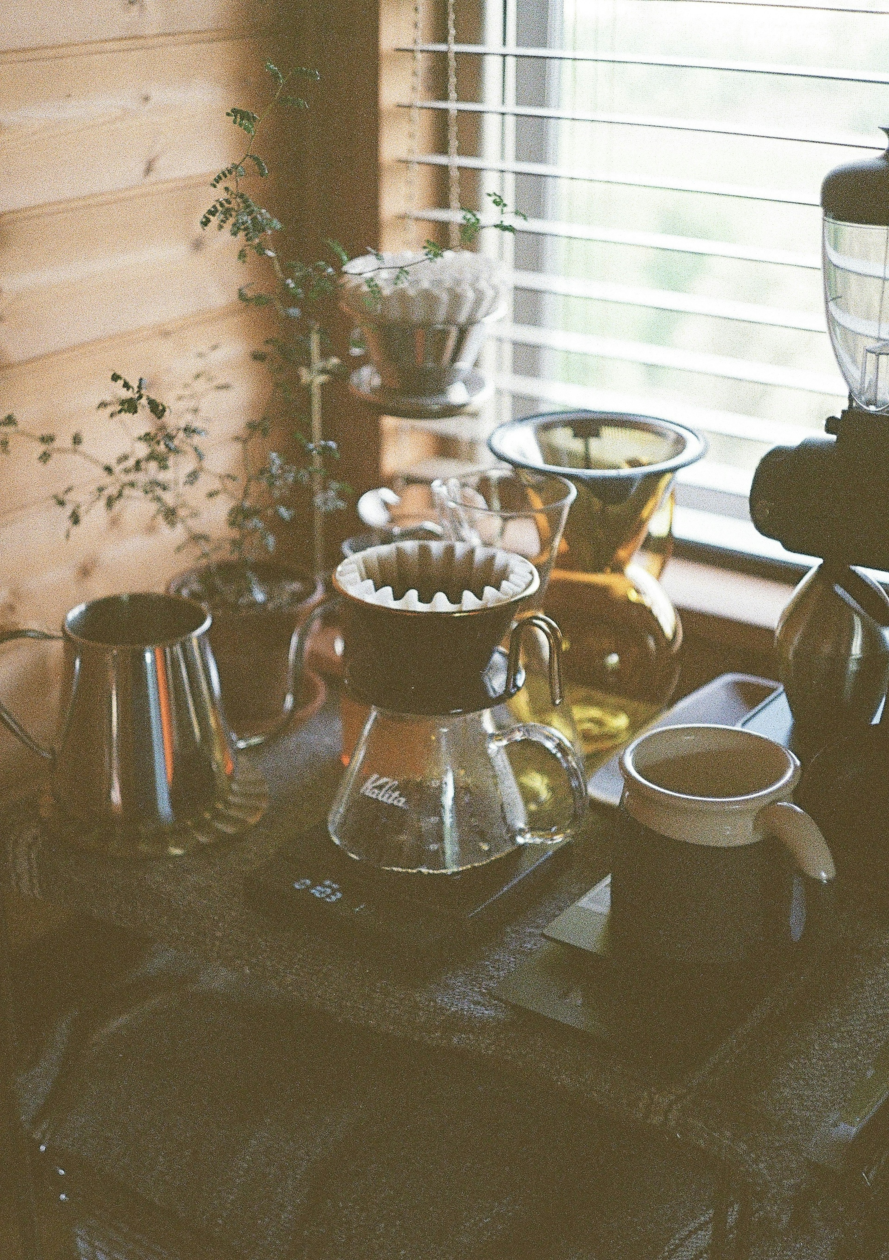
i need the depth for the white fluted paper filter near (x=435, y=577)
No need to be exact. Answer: Approx. 1184mm.
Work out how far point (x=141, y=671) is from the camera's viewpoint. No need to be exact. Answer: Approx. 1186mm.
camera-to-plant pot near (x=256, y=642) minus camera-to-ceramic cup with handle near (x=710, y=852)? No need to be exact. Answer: Approx. 268mm.
